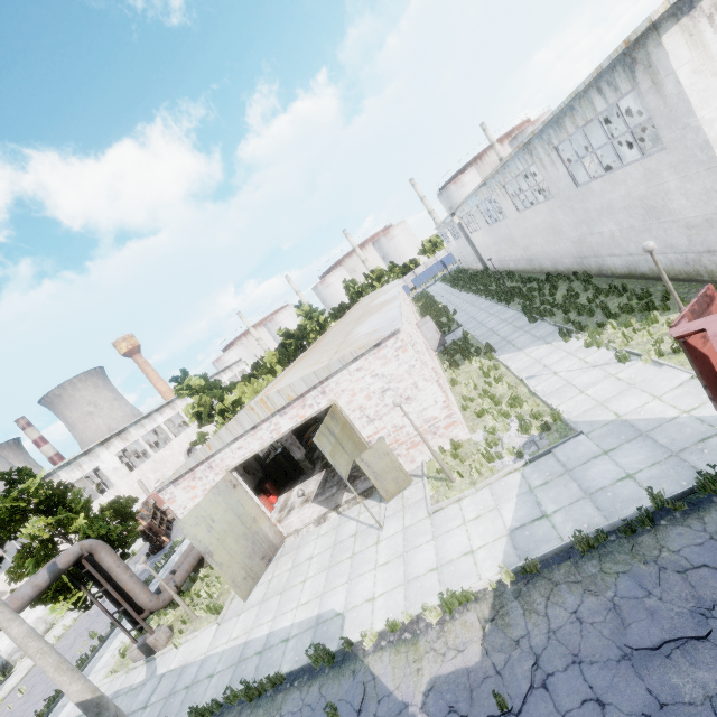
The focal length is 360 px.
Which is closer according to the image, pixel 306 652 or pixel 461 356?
pixel 306 652

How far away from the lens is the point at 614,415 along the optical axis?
993 cm

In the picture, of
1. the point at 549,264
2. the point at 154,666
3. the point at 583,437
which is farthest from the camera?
the point at 549,264

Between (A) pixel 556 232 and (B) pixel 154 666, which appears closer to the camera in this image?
(B) pixel 154 666

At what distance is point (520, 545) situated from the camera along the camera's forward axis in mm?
8250

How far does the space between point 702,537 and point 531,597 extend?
314 cm

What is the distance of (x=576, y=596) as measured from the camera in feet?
21.7

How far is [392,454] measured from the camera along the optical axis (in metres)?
12.9

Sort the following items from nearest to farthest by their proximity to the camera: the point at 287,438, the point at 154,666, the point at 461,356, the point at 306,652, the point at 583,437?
the point at 306,652 → the point at 583,437 → the point at 154,666 → the point at 287,438 → the point at 461,356

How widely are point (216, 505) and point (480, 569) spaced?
33.1 ft

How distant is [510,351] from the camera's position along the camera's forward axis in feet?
59.6

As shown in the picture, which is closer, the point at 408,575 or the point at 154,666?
the point at 408,575

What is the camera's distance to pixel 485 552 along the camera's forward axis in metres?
8.65

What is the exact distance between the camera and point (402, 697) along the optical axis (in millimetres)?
6969

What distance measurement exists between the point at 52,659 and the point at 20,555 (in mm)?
7414

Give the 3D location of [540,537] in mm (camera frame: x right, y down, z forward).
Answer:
(4114, 4038, 8102)

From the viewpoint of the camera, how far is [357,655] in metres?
8.38

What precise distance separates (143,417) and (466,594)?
46.1 m

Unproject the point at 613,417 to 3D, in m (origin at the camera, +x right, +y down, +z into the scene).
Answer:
(7.03, 1.62, 9.88)

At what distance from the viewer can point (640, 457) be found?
27.1 ft

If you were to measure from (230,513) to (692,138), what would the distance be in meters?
19.3

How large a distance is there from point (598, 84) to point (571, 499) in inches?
508

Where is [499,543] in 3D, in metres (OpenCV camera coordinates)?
(3.39, 4.46, 8.63)
